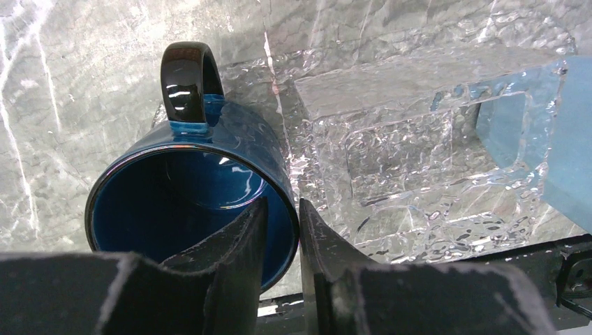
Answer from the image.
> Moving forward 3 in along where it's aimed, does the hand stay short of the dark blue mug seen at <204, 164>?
No.
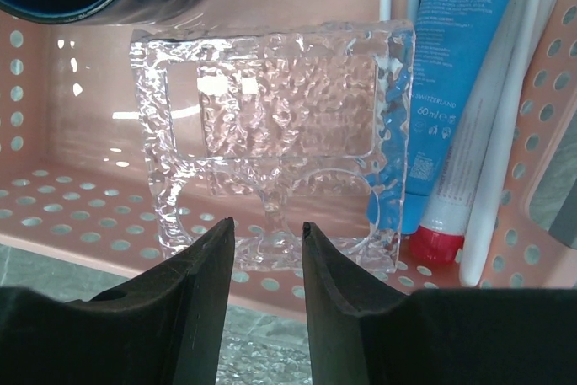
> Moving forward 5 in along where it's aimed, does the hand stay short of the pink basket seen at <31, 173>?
No.
